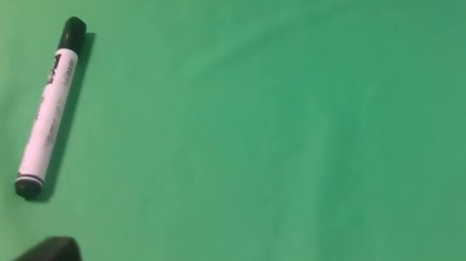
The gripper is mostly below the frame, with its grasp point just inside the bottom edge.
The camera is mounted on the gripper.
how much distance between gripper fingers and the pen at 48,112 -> 0.362 metres
